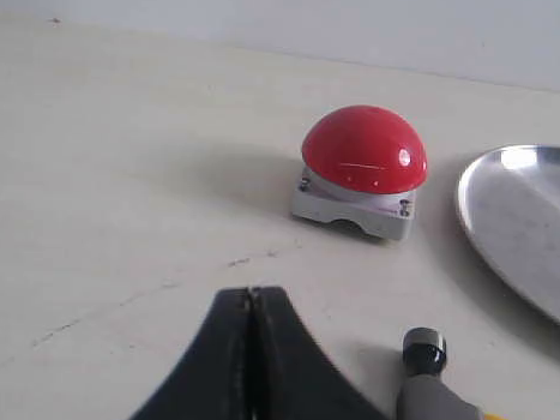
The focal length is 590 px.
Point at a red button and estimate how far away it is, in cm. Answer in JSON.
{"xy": [363, 167], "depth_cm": 40.7}
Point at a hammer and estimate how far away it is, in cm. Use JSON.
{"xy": [449, 418], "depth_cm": 27.9}
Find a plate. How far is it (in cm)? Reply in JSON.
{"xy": [557, 238], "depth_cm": 45.5}
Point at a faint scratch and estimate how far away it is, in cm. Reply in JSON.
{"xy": [168, 287], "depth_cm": 36.4}
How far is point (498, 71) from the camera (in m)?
0.68
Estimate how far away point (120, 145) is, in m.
0.49
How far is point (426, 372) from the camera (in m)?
0.32
